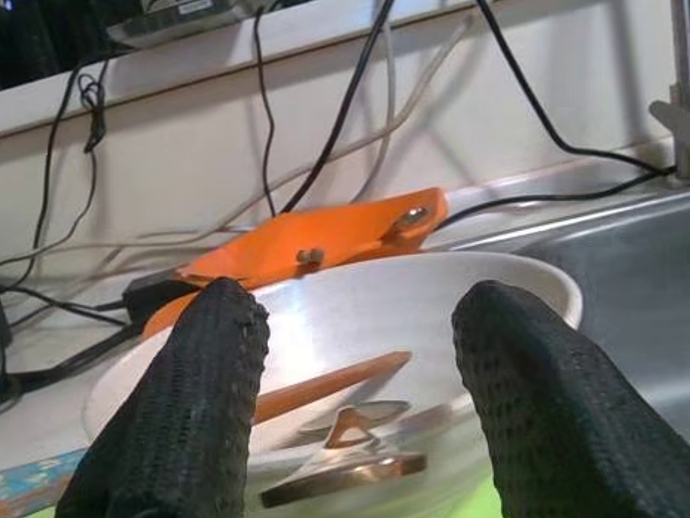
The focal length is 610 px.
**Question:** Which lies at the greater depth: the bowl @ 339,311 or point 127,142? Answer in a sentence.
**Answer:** Point 127,142 lies farther out.

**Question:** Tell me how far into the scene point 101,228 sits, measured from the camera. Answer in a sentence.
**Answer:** Point 101,228 sits about 0.614 m away.

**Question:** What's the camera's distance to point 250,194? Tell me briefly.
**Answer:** 0.588 m.

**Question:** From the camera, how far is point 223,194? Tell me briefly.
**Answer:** Approximately 0.596 m.

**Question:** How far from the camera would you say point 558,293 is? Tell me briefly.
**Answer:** 0.194 m or so.

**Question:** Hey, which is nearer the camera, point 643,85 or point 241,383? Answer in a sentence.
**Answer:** The nearer one is point 241,383.

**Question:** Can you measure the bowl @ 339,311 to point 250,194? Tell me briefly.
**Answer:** 0.339 m

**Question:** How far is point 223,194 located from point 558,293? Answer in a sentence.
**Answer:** They're about 0.452 m apart.

